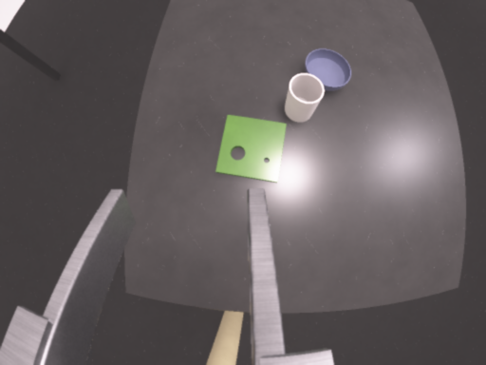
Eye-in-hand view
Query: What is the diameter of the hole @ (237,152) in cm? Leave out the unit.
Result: 2.4
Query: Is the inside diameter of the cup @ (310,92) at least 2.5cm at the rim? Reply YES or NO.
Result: YES
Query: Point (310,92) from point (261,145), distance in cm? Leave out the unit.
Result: 12.1
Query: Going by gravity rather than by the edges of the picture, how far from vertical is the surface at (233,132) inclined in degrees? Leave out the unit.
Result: 90
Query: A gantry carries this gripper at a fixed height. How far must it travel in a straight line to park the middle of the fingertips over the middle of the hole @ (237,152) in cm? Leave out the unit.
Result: 8.8
